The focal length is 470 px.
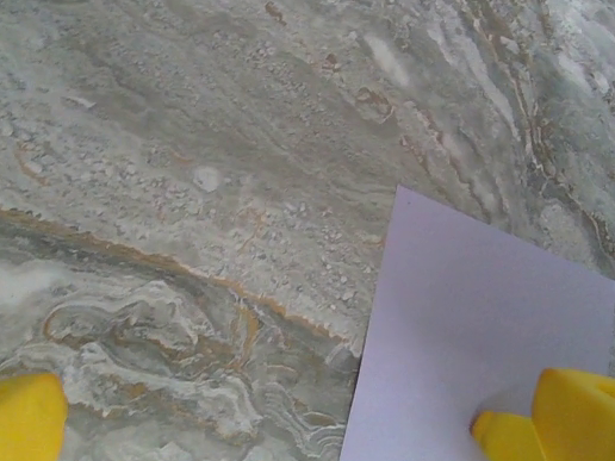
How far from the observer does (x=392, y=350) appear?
0.744ft

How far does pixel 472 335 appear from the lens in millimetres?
253

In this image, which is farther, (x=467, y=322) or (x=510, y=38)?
(x=510, y=38)

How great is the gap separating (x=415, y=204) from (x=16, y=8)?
0.19 meters

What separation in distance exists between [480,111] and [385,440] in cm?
18.3

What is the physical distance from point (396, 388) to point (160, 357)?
11.4cm

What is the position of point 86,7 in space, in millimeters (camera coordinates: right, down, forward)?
(-82, -83, 168)

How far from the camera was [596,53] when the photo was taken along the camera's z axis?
0.33 meters

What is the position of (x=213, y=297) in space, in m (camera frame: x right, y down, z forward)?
(-0.037, 0.026, 0.185)

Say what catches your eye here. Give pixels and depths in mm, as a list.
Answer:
- sheet (474,353): 254 mm

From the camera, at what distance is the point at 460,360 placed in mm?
248

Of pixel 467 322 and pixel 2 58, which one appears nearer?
pixel 2 58

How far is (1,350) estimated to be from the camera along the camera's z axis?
0.15 m

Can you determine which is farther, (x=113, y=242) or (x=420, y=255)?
(x=420, y=255)

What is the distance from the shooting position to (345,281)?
0.22m

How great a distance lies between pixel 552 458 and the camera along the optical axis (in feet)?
0.30

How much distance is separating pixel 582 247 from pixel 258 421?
0.777ft

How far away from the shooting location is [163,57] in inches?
7.11
